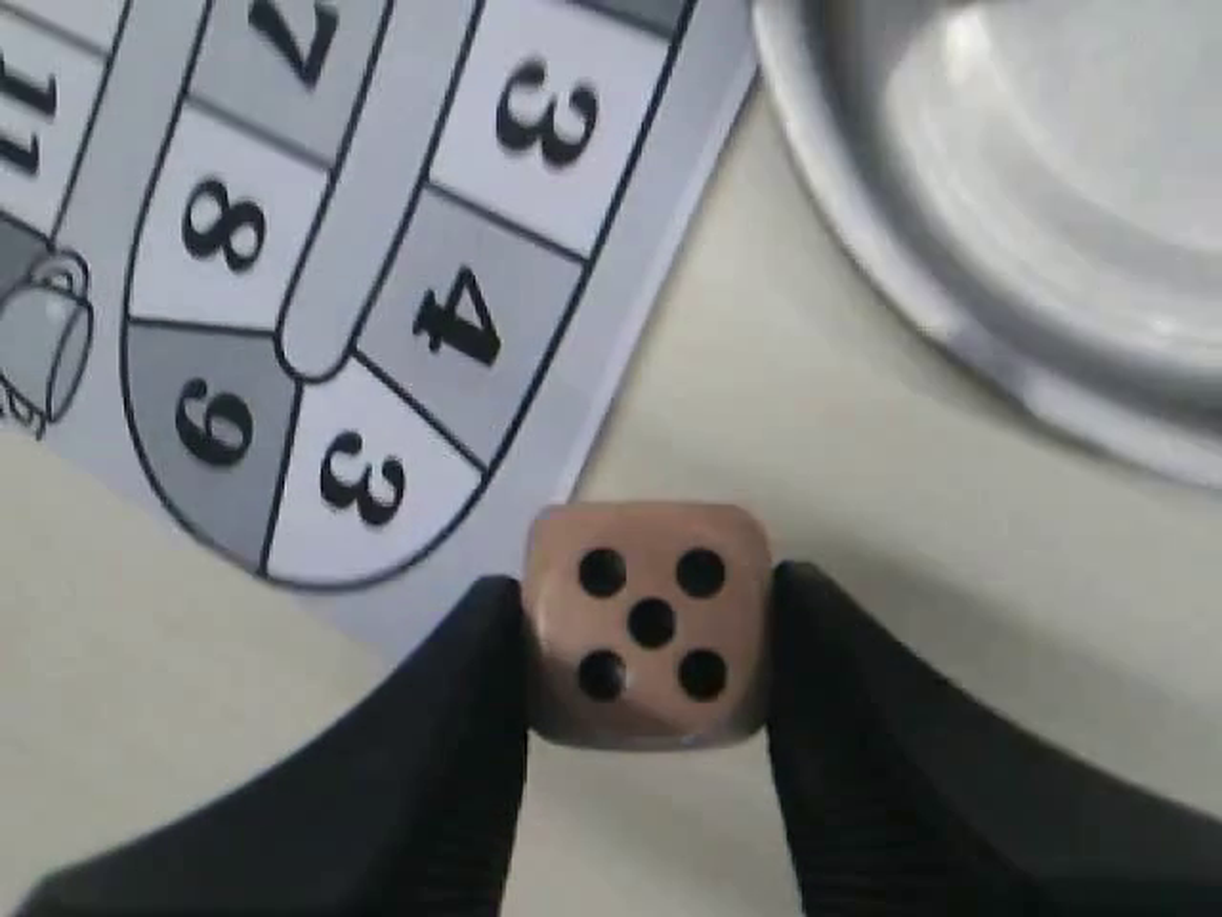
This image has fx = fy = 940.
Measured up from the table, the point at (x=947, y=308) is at 4.2 centimeters.
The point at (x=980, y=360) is 4.3 centimeters above the table.
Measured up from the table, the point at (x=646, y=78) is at 0.0 centimeters.
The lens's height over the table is 19.5 centimeters.
